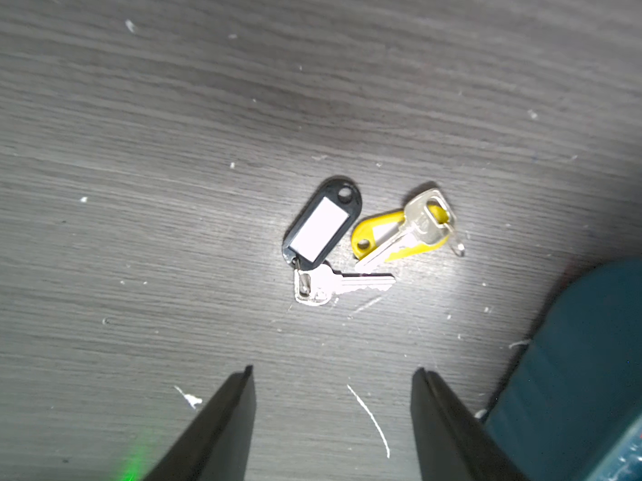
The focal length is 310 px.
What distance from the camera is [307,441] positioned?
219mm

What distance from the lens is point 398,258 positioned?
6.12 inches

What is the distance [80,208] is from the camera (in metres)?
0.14

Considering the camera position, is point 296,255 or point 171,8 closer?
point 171,8

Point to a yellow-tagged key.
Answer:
(398, 235)

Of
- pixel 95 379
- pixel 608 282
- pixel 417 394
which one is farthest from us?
pixel 95 379

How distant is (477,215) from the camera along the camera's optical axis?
14.7 centimetres

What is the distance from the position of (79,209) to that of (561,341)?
0.789 feet

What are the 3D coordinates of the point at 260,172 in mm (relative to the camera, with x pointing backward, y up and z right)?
(-133, 29, -26)

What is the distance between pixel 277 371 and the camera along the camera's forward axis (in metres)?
0.19

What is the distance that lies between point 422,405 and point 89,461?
0.810ft

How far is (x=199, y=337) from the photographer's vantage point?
0.17 metres

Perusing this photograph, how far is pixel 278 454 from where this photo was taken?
0.22 metres

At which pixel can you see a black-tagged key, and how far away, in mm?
[323, 230], 144 mm

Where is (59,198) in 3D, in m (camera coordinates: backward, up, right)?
(-0.136, 0.018, -0.116)

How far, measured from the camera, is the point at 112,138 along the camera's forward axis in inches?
4.92

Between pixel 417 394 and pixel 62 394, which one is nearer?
pixel 417 394

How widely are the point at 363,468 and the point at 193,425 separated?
0.21 metres

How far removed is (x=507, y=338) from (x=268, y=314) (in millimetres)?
141
